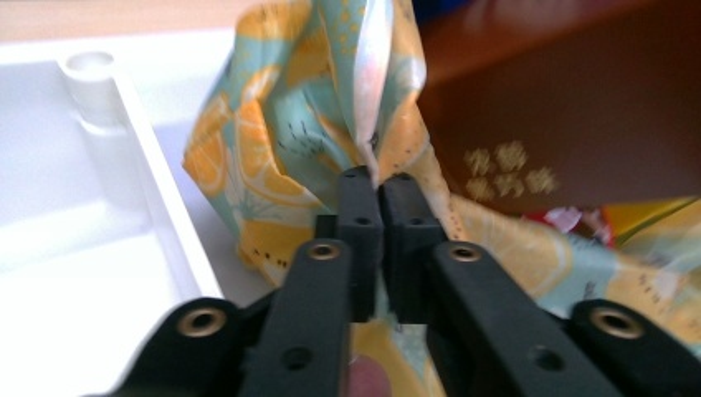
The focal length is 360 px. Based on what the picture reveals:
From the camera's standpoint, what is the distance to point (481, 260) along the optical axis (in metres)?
0.071

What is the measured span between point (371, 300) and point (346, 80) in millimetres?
60

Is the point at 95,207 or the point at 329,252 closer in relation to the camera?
the point at 329,252

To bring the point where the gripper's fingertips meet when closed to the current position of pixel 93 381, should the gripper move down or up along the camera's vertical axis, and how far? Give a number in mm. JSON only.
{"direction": "down", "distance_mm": 63}

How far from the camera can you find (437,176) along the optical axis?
10.6 centimetres

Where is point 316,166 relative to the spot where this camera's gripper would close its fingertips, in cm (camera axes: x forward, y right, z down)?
(0.7, -2.1, -1.8)

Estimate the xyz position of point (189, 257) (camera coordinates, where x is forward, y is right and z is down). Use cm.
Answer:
(9.3, -4.2, 1.5)

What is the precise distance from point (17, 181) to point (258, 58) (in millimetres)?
114

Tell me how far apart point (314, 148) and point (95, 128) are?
0.090 m

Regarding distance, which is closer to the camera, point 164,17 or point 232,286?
point 232,286

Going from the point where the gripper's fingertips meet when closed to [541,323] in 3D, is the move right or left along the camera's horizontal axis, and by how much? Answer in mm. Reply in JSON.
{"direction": "right", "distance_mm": 20}

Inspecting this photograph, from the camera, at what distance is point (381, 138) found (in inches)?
4.08

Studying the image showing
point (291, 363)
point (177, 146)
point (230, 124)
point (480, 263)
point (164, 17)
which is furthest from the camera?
point (164, 17)

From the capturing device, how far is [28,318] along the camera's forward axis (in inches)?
5.65

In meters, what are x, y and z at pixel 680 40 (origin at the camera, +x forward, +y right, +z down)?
(0.077, 0.071, -0.034)

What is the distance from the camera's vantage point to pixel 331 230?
0.303 feet

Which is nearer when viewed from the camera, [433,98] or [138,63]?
[433,98]

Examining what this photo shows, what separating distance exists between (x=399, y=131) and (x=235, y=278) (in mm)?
114

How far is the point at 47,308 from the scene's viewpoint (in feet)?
0.481

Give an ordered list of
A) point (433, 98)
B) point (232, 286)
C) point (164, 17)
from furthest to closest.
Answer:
point (164, 17) → point (232, 286) → point (433, 98)

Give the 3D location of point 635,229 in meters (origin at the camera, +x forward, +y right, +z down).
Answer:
(0.150, 0.120, 0.013)

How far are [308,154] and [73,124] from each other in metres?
0.097

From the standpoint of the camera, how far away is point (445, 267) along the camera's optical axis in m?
0.070

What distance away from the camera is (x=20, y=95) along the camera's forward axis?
0.124 meters

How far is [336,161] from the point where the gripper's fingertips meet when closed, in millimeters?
25

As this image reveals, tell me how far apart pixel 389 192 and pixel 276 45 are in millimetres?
63

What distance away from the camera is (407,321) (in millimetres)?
83
